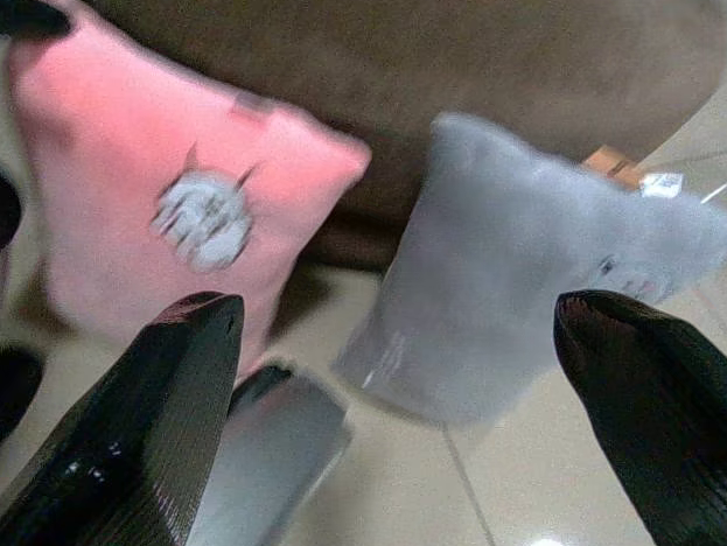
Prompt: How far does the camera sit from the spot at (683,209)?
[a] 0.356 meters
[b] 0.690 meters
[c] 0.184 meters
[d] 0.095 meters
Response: a

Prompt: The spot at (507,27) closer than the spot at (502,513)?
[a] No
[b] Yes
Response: b

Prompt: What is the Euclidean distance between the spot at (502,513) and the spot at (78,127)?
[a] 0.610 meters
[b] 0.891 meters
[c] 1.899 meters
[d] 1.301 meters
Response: a

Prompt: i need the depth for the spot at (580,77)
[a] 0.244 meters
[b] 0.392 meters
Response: b

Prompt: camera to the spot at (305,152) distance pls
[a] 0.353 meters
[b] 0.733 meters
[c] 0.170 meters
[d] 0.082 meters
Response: a

